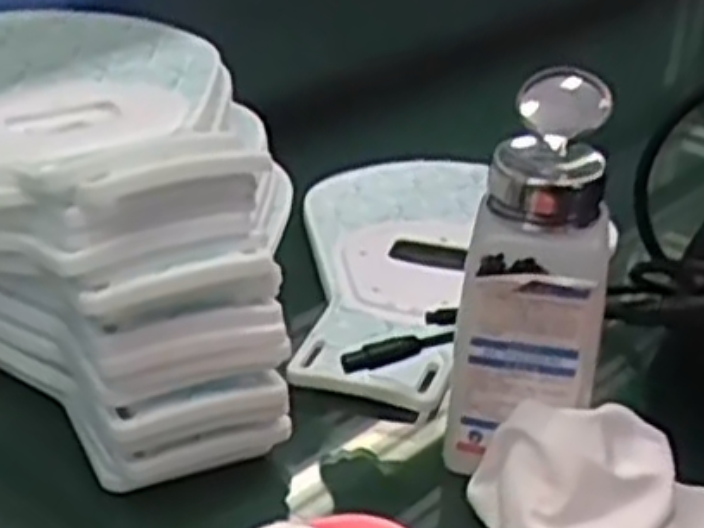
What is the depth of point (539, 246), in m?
0.39
